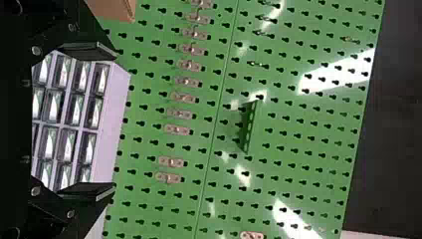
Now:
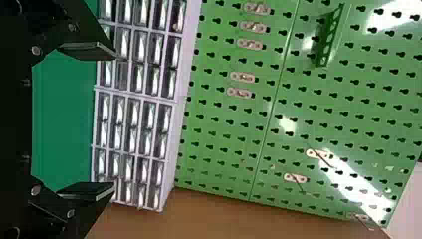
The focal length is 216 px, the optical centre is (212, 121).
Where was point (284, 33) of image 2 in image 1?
[209, 119]
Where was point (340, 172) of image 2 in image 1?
out of view
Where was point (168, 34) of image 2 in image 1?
[82, 130]
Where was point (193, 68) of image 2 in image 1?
[119, 153]
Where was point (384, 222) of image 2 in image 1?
out of view
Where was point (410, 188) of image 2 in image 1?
out of view
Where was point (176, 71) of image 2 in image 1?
[90, 168]
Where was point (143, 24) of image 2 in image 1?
[53, 120]
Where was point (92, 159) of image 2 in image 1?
out of view
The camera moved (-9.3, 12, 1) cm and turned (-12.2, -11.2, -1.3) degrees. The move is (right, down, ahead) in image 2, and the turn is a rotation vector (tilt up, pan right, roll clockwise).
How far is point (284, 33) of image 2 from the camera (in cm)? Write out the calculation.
Same point in image 1: (209, 119)
Lens distortion: small
Without the rotation = (209, 119) rotated by (12.2, 11.2, 1.3) degrees = (253, 72)
Disparity in y = 72 - 33 = 39 px
Pixels from centre = 72 - 121 = -49 px
Depth = (focal length * move down - pixels from centre * move ahead) / disparity = (216 * 12 - (-49) * 1) / 39 = (2592 - (-49)) / 39 = 2641 / 39 = 67.7 cm
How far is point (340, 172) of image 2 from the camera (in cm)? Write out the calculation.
Same point in image 1: out of view, so can't triangulate
Depth by eye ~ 74.6 cm
